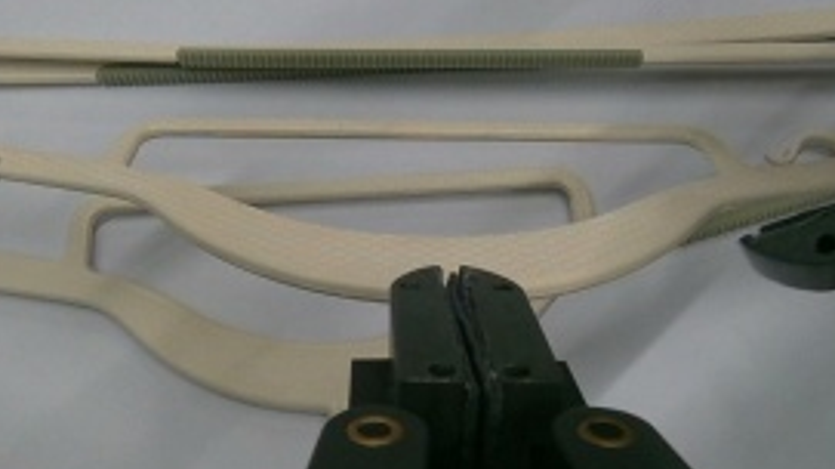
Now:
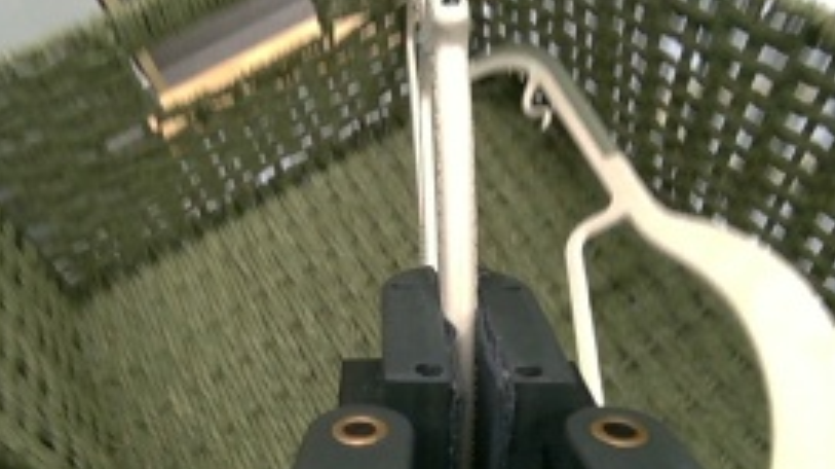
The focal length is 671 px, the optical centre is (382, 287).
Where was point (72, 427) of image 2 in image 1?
out of view
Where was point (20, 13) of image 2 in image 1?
out of view
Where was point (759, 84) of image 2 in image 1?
out of view
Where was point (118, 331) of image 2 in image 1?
out of view
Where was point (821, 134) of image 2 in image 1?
out of view
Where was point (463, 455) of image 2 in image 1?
on the gripper
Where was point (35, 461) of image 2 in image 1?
out of view
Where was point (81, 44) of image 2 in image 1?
out of view
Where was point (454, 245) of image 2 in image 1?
moved
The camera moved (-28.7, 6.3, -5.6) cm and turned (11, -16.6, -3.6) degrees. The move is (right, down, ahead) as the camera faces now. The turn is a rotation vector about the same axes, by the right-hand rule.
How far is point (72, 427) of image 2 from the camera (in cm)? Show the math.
Same point in image 1: out of view, so can't triangulate
Depth by eye ≈ 23.8 cm
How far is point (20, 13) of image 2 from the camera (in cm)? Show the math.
Same point in image 1: out of view, so can't triangulate
Depth by eye ≈ 117.4 cm
